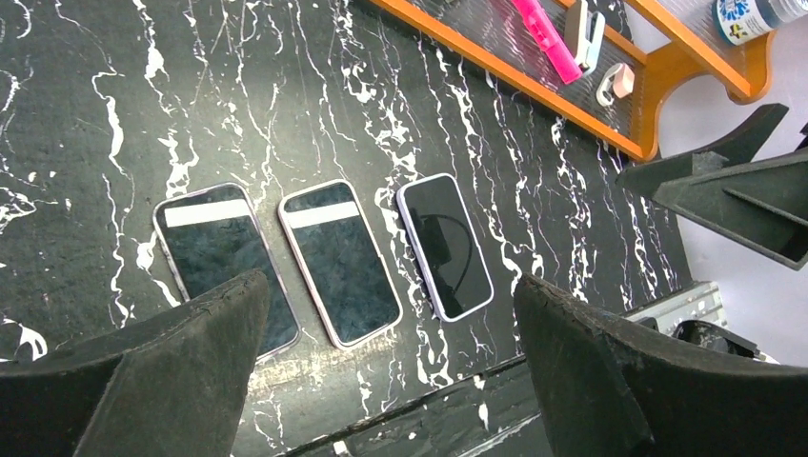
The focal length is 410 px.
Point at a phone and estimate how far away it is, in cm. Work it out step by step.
Position in the image: (321, 214)
Endpoints: (309, 187), (371, 336)
Size in pixels = √((371 - 309)² + (336 - 187)²) = 161 px
Actual size ≈ 15.0 cm
Distance from the camera = focal length · actual size / size in pixels = 410 · 15.0 / 161 = 38.2 cm
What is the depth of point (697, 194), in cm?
23.9
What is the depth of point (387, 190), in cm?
42.8
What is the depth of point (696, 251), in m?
0.683
